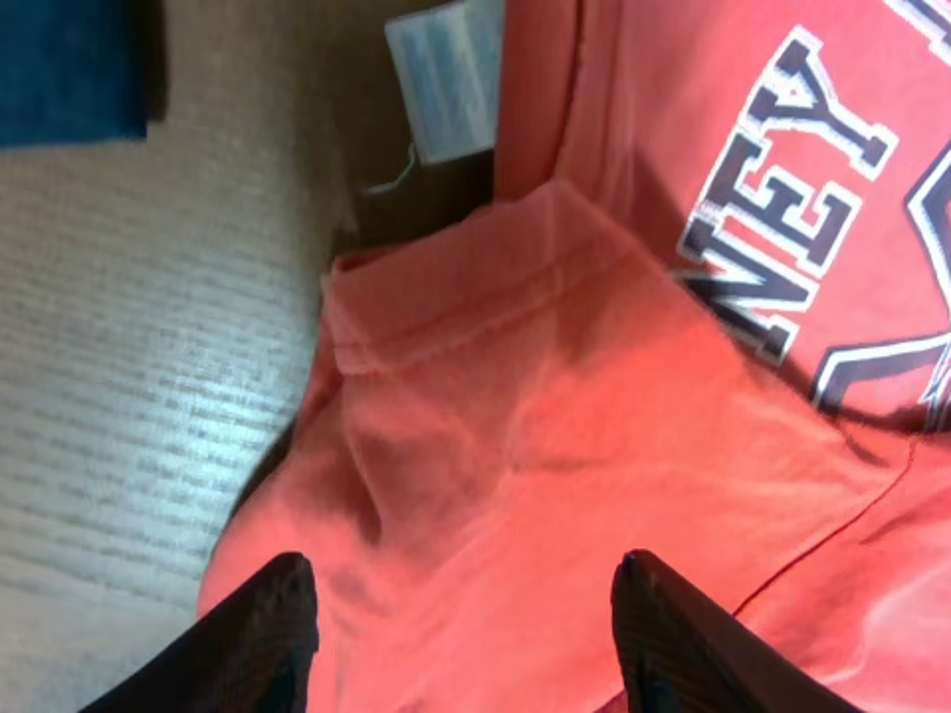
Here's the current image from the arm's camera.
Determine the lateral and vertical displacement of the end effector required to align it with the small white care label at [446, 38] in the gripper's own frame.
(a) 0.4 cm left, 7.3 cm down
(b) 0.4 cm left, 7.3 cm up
b
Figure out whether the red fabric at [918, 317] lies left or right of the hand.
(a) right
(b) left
a
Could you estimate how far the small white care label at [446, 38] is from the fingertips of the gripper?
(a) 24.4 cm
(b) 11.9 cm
b
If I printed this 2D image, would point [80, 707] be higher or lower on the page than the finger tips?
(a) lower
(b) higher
a
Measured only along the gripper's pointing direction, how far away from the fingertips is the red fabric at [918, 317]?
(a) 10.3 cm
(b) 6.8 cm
a
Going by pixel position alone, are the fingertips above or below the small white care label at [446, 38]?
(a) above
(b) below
b
